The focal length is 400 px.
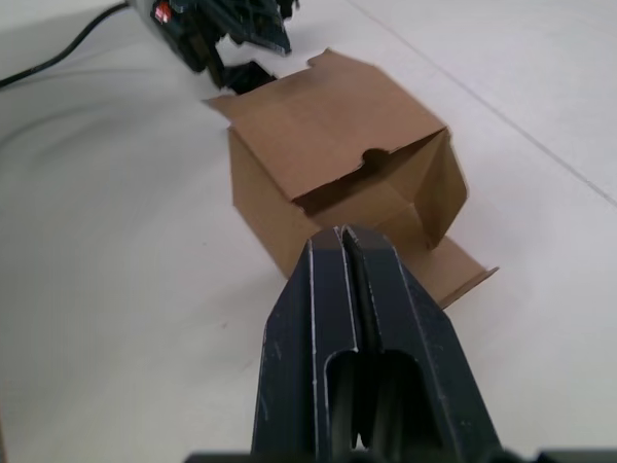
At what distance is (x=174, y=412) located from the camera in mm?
194

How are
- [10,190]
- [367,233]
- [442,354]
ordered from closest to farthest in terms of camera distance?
[442,354] < [367,233] < [10,190]

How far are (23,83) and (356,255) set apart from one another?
14.53 inches

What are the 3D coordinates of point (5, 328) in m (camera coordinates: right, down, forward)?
(-0.165, 0.053, 0.214)

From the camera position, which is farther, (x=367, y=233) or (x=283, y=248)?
(x=283, y=248)

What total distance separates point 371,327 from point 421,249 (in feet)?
0.634

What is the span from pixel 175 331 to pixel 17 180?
0.547ft

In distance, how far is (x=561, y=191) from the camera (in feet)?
0.920

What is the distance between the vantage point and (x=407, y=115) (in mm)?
216

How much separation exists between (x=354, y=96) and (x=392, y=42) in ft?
0.659

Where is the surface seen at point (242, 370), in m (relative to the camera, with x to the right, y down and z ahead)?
(-0.035, 0.072, 0.208)

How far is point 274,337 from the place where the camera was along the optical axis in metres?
0.063

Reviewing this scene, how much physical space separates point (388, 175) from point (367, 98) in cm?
5.9

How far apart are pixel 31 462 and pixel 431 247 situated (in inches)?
9.13

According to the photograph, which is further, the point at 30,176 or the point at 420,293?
the point at 30,176

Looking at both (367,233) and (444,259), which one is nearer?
(367,233)

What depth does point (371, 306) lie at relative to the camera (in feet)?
0.215

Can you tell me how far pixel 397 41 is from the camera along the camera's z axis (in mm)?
388

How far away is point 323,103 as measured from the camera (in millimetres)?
220

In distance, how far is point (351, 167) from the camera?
19.3 centimetres

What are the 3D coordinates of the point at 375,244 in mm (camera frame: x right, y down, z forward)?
(13, 2, 79)

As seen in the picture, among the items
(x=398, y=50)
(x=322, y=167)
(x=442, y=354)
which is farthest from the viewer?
(x=398, y=50)

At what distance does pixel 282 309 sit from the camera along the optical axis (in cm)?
6.7
